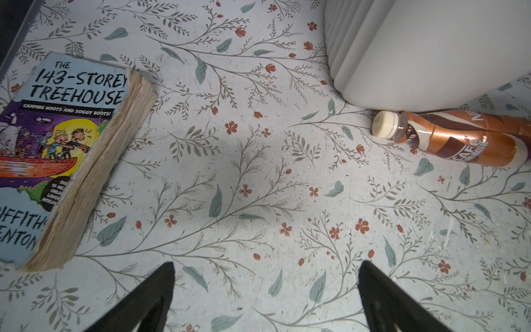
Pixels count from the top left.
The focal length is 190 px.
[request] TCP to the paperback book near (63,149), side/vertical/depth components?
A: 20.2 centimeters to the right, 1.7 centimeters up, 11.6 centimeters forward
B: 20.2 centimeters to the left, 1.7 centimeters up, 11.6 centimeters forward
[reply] B
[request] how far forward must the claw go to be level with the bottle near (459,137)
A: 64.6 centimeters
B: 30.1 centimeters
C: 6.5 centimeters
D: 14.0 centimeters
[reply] D
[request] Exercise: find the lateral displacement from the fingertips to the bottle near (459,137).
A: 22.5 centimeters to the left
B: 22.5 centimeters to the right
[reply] B
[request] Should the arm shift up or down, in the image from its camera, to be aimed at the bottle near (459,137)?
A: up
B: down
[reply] A
